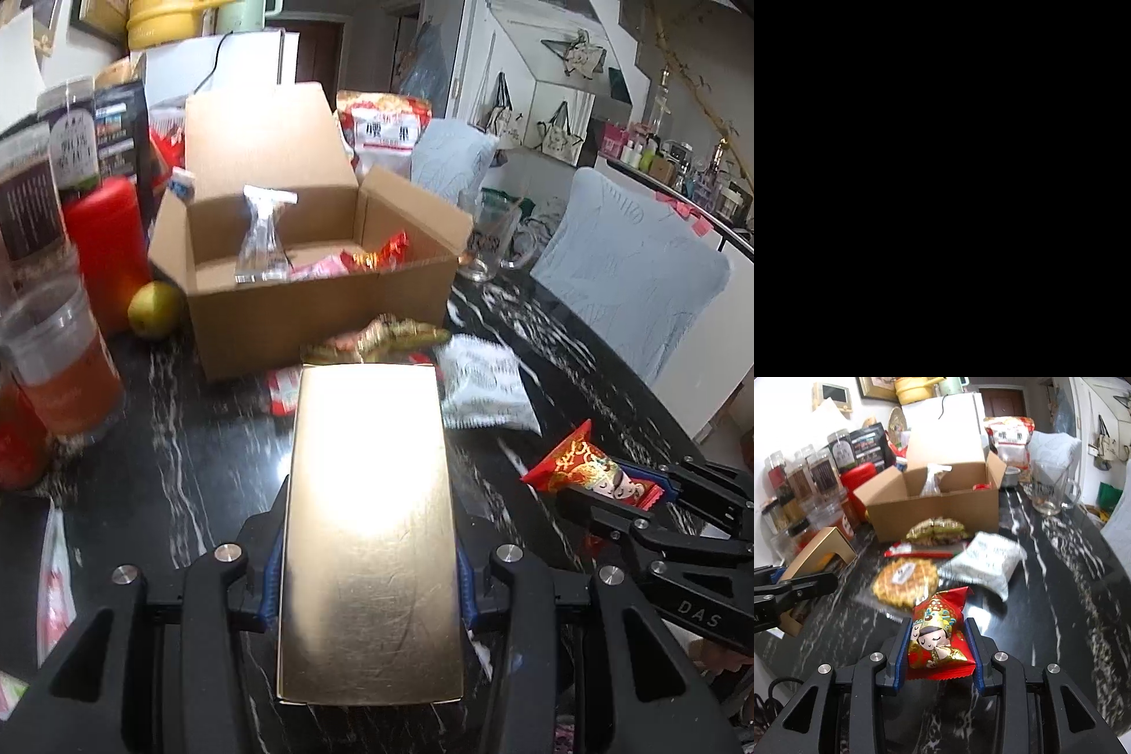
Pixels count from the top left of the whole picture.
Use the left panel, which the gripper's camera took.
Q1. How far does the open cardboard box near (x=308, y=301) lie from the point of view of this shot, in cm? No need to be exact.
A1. Approximately 26cm.

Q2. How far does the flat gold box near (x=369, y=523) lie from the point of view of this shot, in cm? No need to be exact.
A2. Approximately 8cm.

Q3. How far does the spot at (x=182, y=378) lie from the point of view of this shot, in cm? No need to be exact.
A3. Approximately 28cm.

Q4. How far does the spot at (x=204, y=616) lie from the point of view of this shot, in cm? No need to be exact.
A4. Approximately 5cm.

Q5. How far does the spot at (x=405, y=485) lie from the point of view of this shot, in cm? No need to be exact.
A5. Approximately 9cm.

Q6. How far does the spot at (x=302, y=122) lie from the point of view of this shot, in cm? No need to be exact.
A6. Approximately 43cm.

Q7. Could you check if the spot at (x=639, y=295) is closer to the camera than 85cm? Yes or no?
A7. Yes.

